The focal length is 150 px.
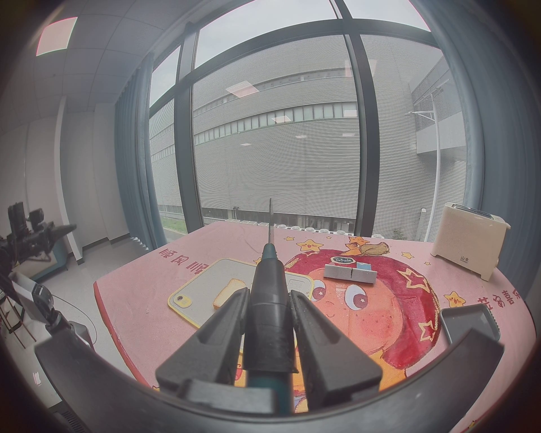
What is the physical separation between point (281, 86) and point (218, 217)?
1194mm

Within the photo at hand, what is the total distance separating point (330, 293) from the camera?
0.26m

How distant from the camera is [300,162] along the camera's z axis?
898mm

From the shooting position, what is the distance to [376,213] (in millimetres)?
691

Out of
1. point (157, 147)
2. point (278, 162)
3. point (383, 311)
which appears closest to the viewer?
point (383, 311)

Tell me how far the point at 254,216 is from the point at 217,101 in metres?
1.04

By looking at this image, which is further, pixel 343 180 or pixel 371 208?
pixel 343 180

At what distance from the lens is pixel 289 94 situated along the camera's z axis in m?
0.77

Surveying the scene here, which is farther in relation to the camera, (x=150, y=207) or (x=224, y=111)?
(x=150, y=207)

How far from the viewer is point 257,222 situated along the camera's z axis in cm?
117.5

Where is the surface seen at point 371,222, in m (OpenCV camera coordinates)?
(0.528, 0.030, 0.668)

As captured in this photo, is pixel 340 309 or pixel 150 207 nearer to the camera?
pixel 340 309

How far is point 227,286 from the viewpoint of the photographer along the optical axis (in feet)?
0.89

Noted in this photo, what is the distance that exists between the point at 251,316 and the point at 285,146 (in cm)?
99.0

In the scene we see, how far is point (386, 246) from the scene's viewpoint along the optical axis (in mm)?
393

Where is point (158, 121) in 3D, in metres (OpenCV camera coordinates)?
(-1.333, -1.158, 1.301)

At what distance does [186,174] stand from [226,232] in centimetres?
100.9

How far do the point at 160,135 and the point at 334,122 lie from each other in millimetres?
1848

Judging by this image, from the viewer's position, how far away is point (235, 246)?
467mm

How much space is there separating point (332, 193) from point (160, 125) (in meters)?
1.97

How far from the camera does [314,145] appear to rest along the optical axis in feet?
2.72

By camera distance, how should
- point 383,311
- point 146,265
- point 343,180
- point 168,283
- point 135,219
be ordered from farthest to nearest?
point 135,219 > point 343,180 > point 146,265 > point 168,283 > point 383,311

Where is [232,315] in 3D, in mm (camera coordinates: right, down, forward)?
(-18, 47, 61)
